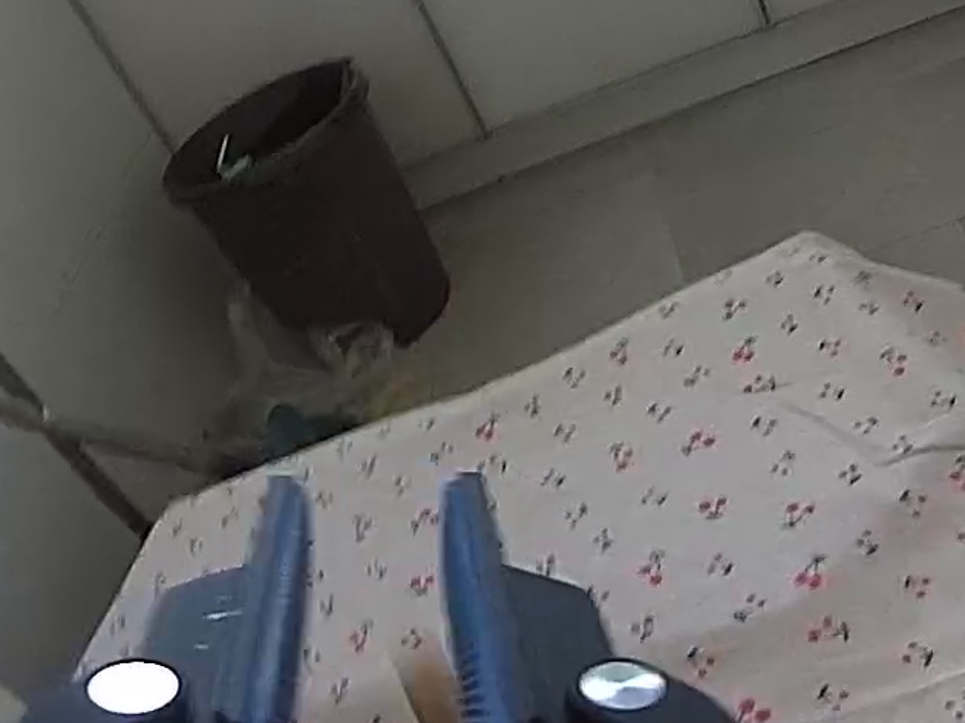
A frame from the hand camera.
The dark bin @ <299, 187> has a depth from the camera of 38.6 in.
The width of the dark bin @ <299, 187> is 8.5 in.
